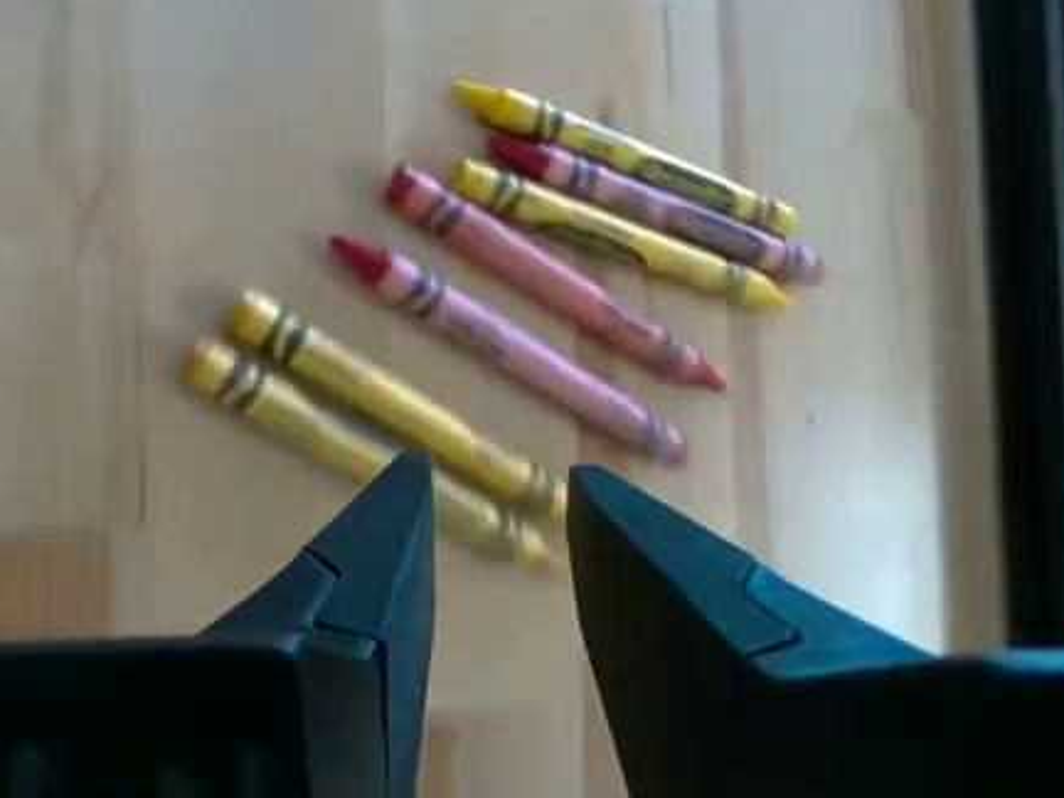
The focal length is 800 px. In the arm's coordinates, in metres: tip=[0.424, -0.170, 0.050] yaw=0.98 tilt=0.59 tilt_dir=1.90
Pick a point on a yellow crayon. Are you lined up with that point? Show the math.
Yellow crayon: pixel (382, 417)
Where the gripper would land: (393, 472)
Gap right in the image ≈ -0.002 m
Gap up in the image ≈ 0.011 m
Image right, in the arm's axes = (cos(yaw), sin(yaw)) = (cos(0.98), sin(0.98)) = (0.557, 0.830)
Image up, in the arm's axes = (-sin(yaw), cos(yaw)) = (-0.830, 0.557)
Move = gap right * image right + gap up * image up = -0.002 * (0.557, 0.830) + 0.011 * (-0.830, 0.557) = (-0.010, 0.004) m
Target = tip + move = (0.424, -0.170) + (-0.010, 0.004) = (0.414, -0.166) m
Distance to move = sqrt((-0.010)^2 + 0.004^2) = 0.011 m
Lined up (within 0.02 m)? 0.011 < 0.02, so yes
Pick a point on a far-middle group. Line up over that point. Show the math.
Far-middle group: pixel (550, 267)
Where the gripper would land: (393, 472)
Gap right in the image ≈ 0.033 m
Gap up in the image ≈ 0.043 m
Image right, in the arm's axes = (cos(yaw), sin(yaw)) = (cos(0.98), sin(0.98)) = (0.557, 0.830)
Image up, in the arm's axes = (-sin(yaw), cos(yaw)) = (-0.830, 0.557)
Move = gap right * image right + gap up * image up = 0.033 * (0.557, 0.830) + 0.043 * (-0.830, 0.557) = (-0.017, 0.051) m
Target = tip + move = (0.424, -0.170) + (-0.017, 0.051) = (0.407, -0.119) m
Distance to move = sqrt((-0.017)^2 + 0.051^2) = 0.054 m
Lined up already (within 0.02 m)? 0.054 >= 0.02, so no
